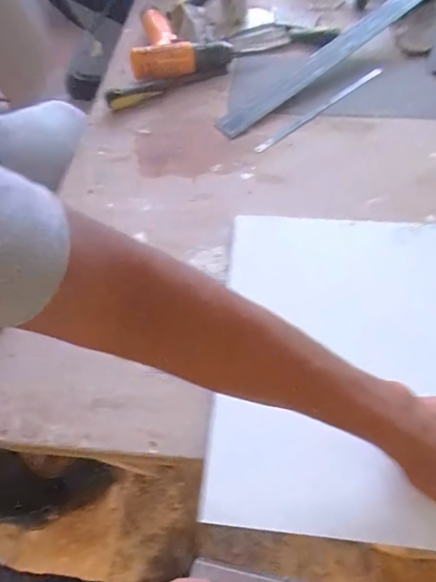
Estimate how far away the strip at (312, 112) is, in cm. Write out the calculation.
Edges: (255, 152), (381, 68)
Actual size ≈ 26.6 cm
Size in the image = √((381 - 255)² + (152 - 68)²) = 151 px
Focal length ≈ 380 px
Depth = focal length · actual size / size in the image = 380 · 26.6 / 151 = 66.9 cm
